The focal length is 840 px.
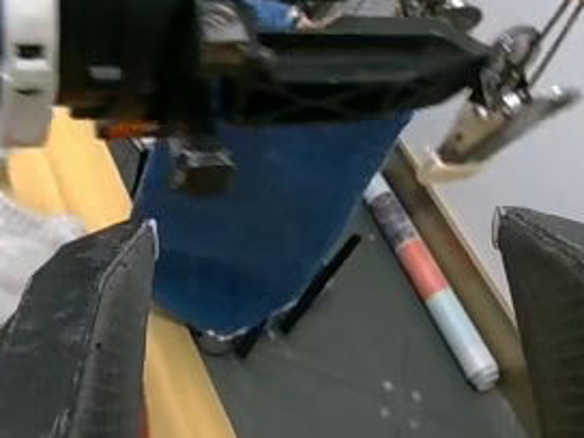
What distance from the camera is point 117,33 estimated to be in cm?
17.1

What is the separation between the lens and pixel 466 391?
4.199ft

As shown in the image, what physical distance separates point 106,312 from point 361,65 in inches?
4.75

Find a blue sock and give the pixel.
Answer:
[271, 205]

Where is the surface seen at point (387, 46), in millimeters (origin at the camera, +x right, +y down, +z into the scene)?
(22, -40, 191)

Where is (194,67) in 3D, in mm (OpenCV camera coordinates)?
(-20, -31, 172)

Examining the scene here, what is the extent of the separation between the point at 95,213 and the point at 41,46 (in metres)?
0.257

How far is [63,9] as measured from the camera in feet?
0.538

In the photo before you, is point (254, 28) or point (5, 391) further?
point (254, 28)

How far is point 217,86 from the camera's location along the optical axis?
174 millimetres

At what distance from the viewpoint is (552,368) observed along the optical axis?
0.292 ft

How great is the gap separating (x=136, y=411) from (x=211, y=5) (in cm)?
10.1

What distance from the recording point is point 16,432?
0.064m

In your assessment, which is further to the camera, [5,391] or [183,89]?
[183,89]

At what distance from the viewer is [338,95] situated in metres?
0.186

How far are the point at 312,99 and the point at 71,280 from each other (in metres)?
0.111

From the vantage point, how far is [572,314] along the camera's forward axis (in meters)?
0.083
